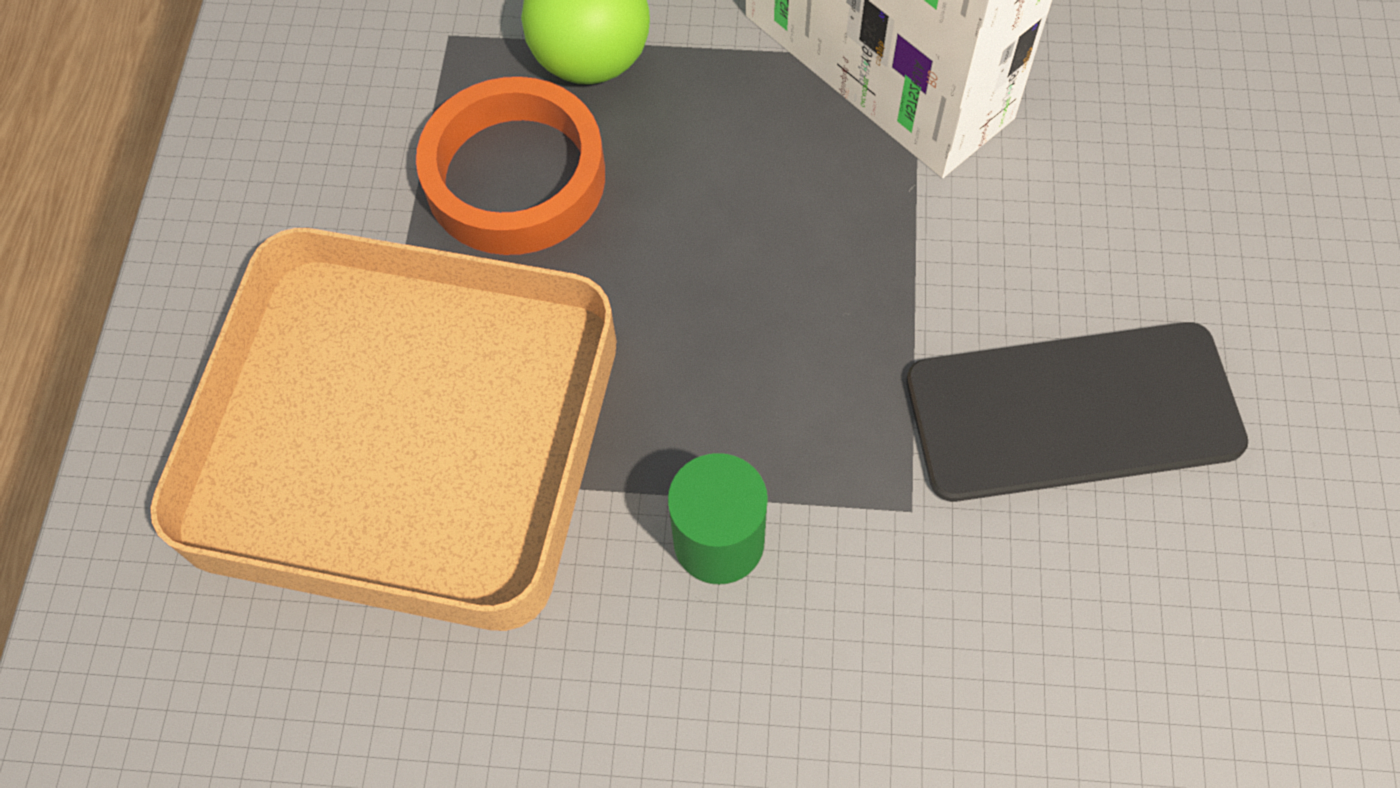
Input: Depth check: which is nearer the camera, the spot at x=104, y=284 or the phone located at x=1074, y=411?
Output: The phone located at x=1074, y=411.
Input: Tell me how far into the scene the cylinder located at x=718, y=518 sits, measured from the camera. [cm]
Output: Around 56.7 centimetres.
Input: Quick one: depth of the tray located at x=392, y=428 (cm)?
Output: Around 64.6 centimetres.
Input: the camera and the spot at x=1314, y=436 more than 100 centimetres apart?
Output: No.
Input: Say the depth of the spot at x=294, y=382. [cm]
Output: Around 65.8 centimetres.
